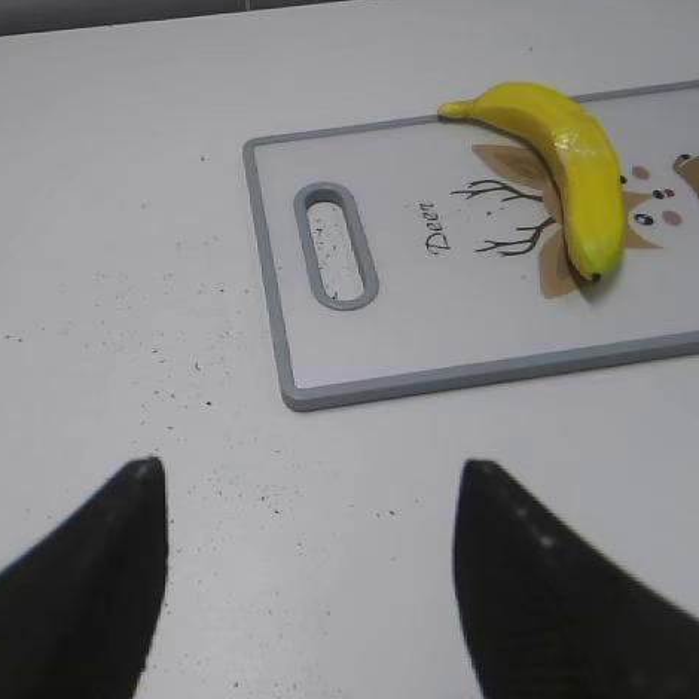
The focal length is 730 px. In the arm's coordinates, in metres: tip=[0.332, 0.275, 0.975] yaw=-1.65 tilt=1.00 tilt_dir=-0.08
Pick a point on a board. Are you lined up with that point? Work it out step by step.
Board: pixel (467, 301)
Where the gripper would land if lowered straight down: below the picture
Error right in the picture ≈ 0.099 m
Error up in the picture ≈ 0.225 m
Picture right, in the arm's axes = (cos(yaw), sin(yaw)) = (cos(-1.65), sin(-1.65)) = (-0.079, -0.997)
Picture up, in the arm's axes = (-sin(yaw), cos(yaw)) = (0.997, -0.079)
Move = error right × picture right + error up × picture up = 0.099 × (-0.079, -0.997) + 0.225 × (0.997, -0.079) = (0.217, -0.116) m
Target = tip + move = (0.332, 0.275) + (0.217, -0.116) = (0.549, 0.159) m
Distance to move = √(0.217² + (-0.116)²) = 0.246 m
Lined up (within 0.02 m)? 0.246 ≥ 0.02, so no
